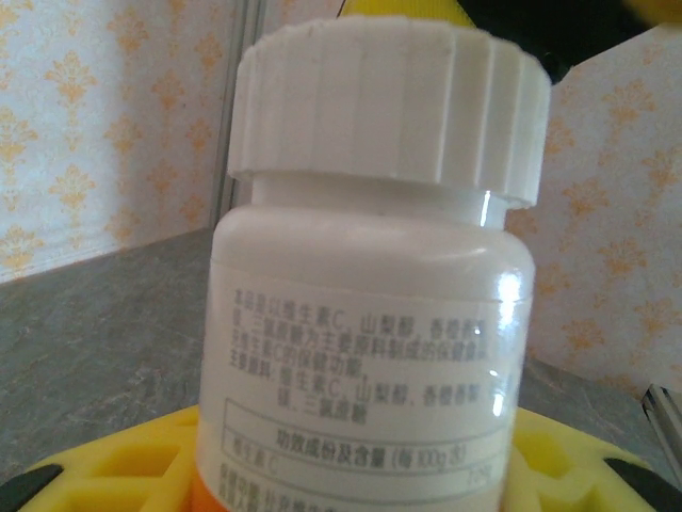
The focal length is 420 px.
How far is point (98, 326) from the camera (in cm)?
42.9
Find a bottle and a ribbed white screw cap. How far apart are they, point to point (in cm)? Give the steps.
Bottle: at (370, 287), depth ≈ 4.8 cm
Ribbed white screw cap: at (389, 98), depth ≈ 4.7 cm
Offset in the image plane ≈ 2.1 cm
Depth offset = 4.8 - 4.7 = 0.1 cm
Total distance = sqrt(offset in the image plane^2 + depth offset^2) = sqrt(2.1^2 + 0.1^2) = 2.1 cm
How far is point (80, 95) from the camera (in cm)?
47.5
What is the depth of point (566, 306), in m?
0.599
